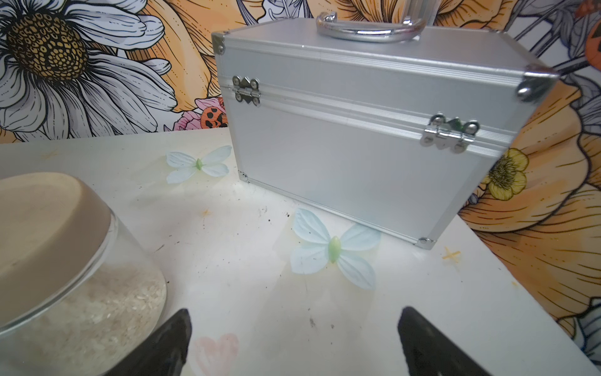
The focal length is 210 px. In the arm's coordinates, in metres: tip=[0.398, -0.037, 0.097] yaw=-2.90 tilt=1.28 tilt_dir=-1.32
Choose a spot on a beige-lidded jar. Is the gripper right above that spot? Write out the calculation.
Beige-lidded jar: at (84, 287)
Where the gripper would land: (297, 363)
Gap right in the picture: about -0.111 m
Gap up in the picture: about 0.013 m
Picture right, in the arm's axes = (cos(yaw), sin(yaw)) = (cos(-2.90), sin(-2.90)) = (-0.971, -0.239)
Picture up, in the arm's axes = (-sin(yaw), cos(yaw)) = (0.239, -0.971)
Move = gap right * picture right + gap up * picture up = -0.111 * (-0.971, -0.239) + 0.013 * (0.239, -0.971) = (0.111, 0.014) m
Goal = tip + move = (0.398, -0.037) + (0.111, 0.014) = (0.509, -0.023) m
Length of the move = sqrt(0.111^2 + 0.014^2) = 0.112 m
Lined up (within 0.02 m)? 0.112 >= 0.02, so no
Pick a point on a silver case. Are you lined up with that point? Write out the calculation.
Silver case: at (328, 141)
Where the gripper would land: (297, 363)
Gap right in the picture: about 0.029 m
Gap up in the picture: about 0.141 m
Picture right, in the arm's axes = (cos(yaw), sin(yaw)) = (cos(-2.90), sin(-2.90)) = (-0.971, -0.239)
Picture up, in the arm's axes = (-sin(yaw), cos(yaw)) = (0.239, -0.971)
Move = gap right * picture right + gap up * picture up = 0.029 * (-0.971, -0.239) + 0.141 * (0.239, -0.971) = (0.006, -0.144) m
Goal = tip + move = (0.398, -0.037) + (0.006, -0.144) = (0.404, -0.181) m
Length of the move = sqrt(0.006^2 + (-0.144)^2) = 0.144 m
Lined up (within 0.02 m)? 0.144 >= 0.02, so no
